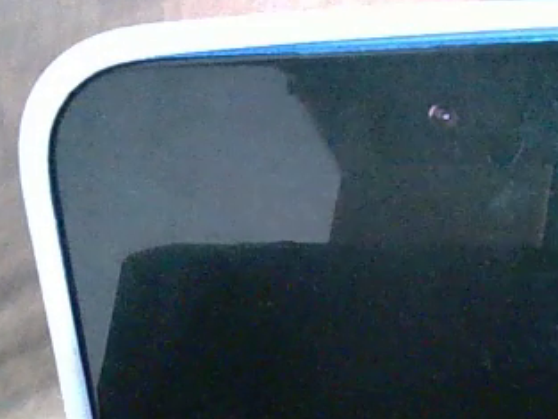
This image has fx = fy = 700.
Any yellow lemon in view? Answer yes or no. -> no
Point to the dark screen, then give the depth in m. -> (387,346), 0.074 m
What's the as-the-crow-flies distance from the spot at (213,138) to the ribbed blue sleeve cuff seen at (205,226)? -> No ribbed blue sleeve cuff in view, so I can't say.
